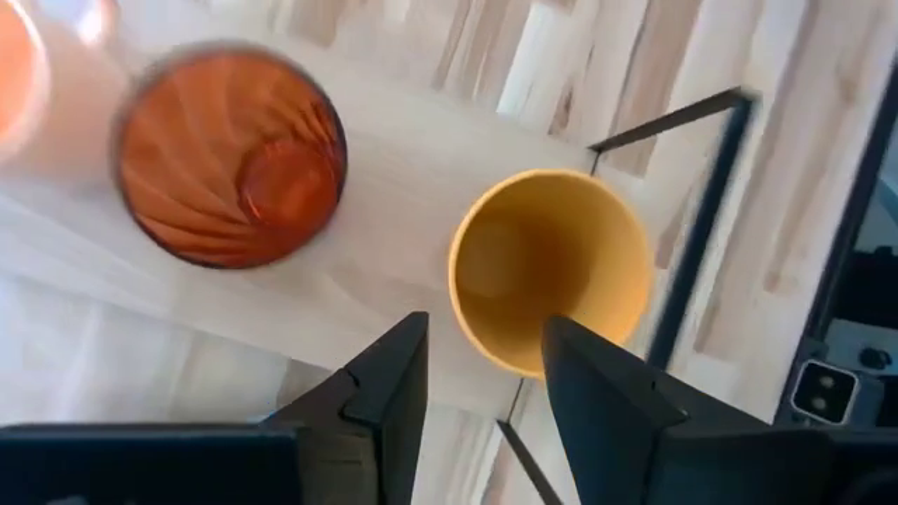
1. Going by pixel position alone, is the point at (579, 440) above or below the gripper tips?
below
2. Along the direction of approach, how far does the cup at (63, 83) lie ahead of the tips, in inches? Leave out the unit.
6.0
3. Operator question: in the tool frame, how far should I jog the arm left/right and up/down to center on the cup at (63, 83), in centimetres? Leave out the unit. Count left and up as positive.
(+21.1, +6.0)
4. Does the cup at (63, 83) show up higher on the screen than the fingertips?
yes
